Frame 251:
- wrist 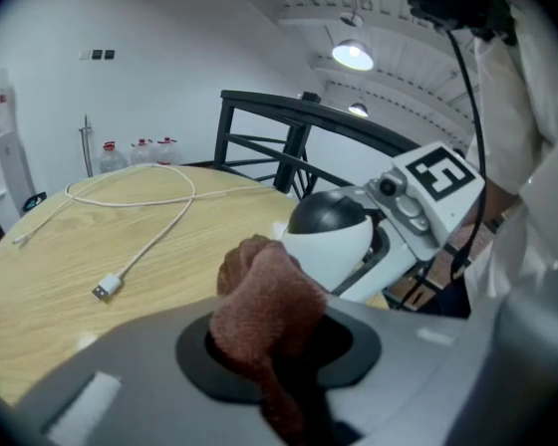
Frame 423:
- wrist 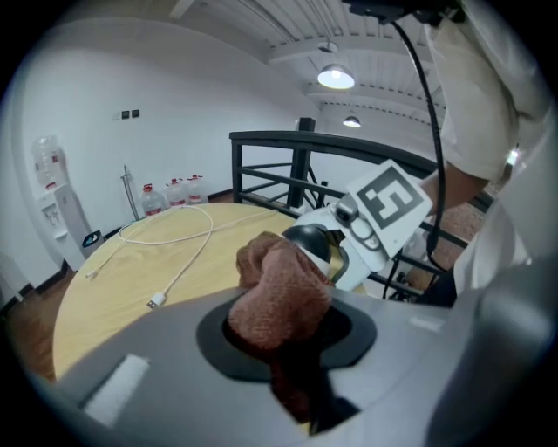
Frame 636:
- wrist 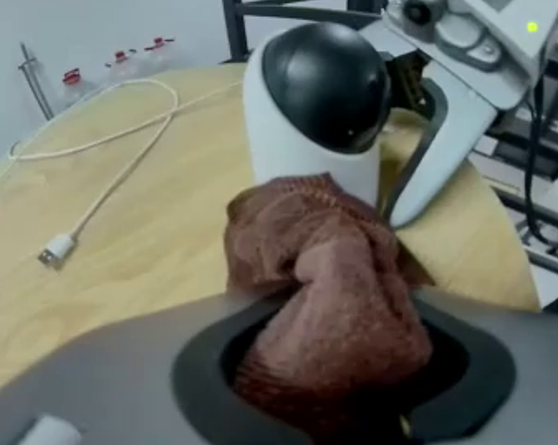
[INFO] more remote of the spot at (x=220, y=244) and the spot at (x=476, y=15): The spot at (x=220, y=244).
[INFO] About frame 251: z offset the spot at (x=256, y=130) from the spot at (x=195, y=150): 2.0 ft.
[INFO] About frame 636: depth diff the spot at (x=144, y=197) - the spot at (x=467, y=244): 0.2 ft.
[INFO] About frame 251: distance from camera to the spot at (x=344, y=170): 12.9 ft.
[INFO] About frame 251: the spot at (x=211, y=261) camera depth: 0.5 ft.
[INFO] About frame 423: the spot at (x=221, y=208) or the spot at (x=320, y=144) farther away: The spot at (x=320, y=144).
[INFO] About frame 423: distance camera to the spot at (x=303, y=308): 0.2 ft.
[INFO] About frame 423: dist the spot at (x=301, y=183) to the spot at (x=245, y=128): 6.7 ft.
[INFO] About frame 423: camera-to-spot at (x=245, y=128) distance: 6.4 ft.
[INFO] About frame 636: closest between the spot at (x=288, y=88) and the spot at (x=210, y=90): The spot at (x=288, y=88).
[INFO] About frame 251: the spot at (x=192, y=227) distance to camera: 0.6 ft.
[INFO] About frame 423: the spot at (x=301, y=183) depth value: 1.9 ft.
